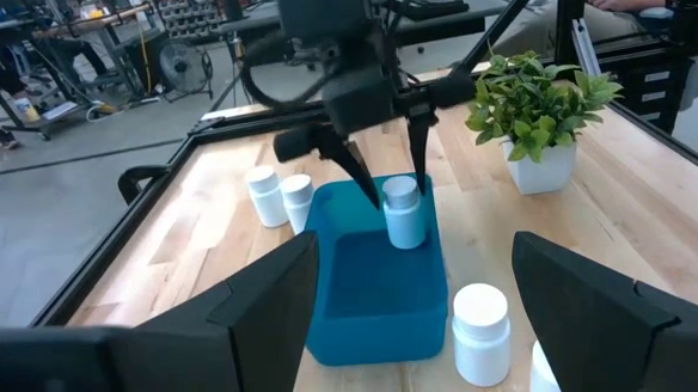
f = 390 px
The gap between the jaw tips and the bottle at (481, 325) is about 15.9 centimetres.
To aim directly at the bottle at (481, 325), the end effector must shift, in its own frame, down.
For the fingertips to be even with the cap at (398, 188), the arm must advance 25.3 centimetres.
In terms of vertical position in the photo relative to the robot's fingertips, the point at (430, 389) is further down.
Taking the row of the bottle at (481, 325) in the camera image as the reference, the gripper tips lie above it.
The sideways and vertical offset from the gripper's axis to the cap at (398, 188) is 0.4 centimetres to the right and 7.7 centimetres down.
